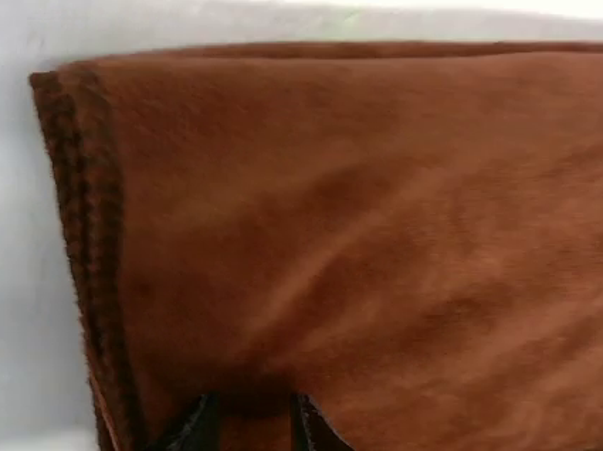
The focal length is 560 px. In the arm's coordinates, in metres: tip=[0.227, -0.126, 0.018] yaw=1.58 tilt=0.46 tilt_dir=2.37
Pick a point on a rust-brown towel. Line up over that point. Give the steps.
Rust-brown towel: pixel (464, 243)
Where the gripper would land: (251, 391)
Gap right in the picture: about 0.063 m
Gap up in the picture: about 0.034 m
Picture right, in the arm's axes = (cos(yaw), sin(yaw)) = (cos(1.58), sin(1.58)) = (-0.009, 1.000)
Picture up, in the arm's axes = (-sin(yaw), cos(yaw)) = (-1.000, -0.009)
Move = gap right * picture right + gap up * picture up = 0.063 * (-0.009, 1.000) + 0.034 * (-1.000, -0.009) = (-0.035, 0.063) m
Target = tip + move = (0.227, -0.126) + (-0.035, 0.063) = (0.192, -0.063) m
Length of the move = sqrt((-0.035)^2 + 0.063^2) = 0.072 m
Lined up before moving (within 0.02 m)? 0.072 >= 0.02, so no
